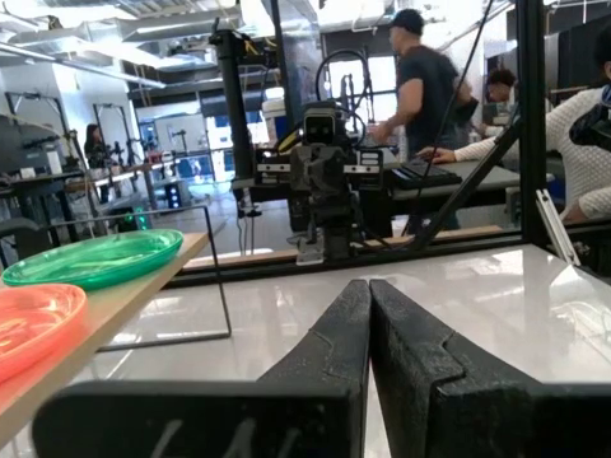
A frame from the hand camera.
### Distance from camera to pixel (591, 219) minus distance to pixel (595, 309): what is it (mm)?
It's 286 millimeters farther away.

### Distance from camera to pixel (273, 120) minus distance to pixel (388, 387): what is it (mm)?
It's 1168 millimeters farther away.

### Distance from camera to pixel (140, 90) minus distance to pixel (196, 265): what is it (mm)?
It's 3765 millimeters farther away.

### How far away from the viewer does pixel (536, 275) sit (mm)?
Close to 589 millimeters.

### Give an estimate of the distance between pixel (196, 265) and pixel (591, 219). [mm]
775 millimeters or so.

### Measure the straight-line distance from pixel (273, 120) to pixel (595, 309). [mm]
Looks like 990 millimeters.

